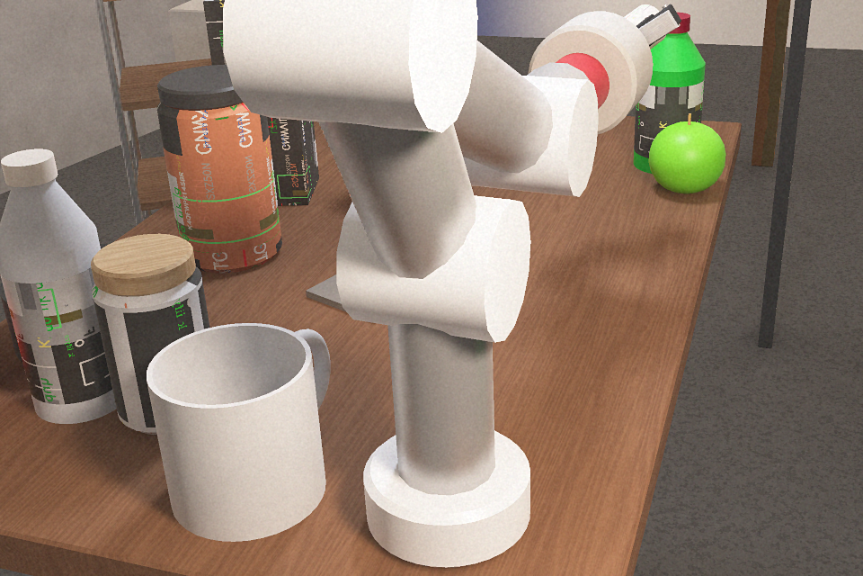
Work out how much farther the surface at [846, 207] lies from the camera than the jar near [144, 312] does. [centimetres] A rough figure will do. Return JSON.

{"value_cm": 262}

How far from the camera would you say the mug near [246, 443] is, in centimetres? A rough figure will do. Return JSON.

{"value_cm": 55}

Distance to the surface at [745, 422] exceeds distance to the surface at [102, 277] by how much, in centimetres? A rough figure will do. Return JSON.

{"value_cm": 165}

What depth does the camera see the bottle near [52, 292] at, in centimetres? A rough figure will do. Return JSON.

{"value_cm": 64}

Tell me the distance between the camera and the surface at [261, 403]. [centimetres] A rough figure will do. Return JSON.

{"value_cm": 54}

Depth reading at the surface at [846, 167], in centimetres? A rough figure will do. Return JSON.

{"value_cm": 354}

